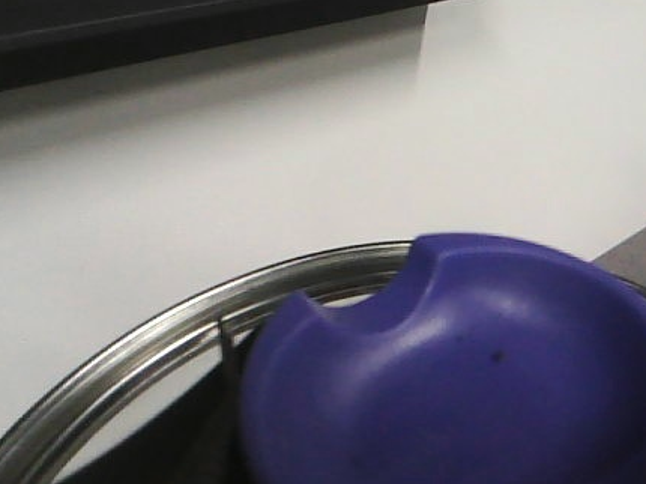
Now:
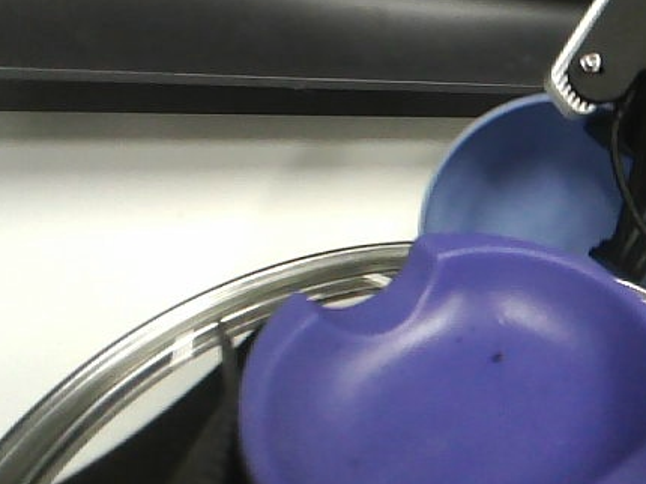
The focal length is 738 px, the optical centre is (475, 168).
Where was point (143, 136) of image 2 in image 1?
out of view
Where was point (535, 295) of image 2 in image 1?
moved
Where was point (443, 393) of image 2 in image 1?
moved
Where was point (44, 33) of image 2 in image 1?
out of view
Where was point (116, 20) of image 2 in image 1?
out of view
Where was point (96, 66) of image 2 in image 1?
out of view
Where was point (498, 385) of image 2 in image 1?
moved
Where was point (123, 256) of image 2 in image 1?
out of view
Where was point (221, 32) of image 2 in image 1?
out of view
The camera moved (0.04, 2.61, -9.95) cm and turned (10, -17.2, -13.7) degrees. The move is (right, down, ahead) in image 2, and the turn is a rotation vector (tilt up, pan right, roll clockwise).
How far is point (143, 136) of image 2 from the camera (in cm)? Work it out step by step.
In image 1: out of view, so can't triangulate
Depth ~ 47.1 cm
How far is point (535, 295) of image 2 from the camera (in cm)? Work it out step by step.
In image 1: it moved, so can't triangulate
Depth ~ 10.4 cm
